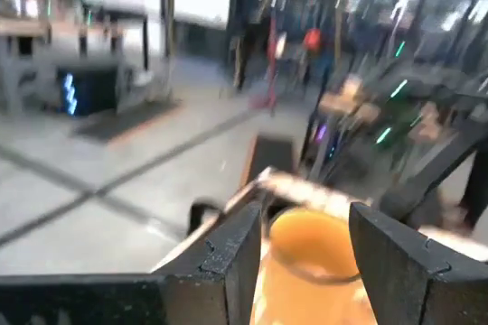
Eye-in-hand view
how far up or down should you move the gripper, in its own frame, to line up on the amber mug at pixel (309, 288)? 13.2 cm down
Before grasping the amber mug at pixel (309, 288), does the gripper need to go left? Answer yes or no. no
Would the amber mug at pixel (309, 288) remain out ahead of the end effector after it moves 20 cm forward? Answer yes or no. no
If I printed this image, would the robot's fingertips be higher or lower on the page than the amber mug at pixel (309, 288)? higher
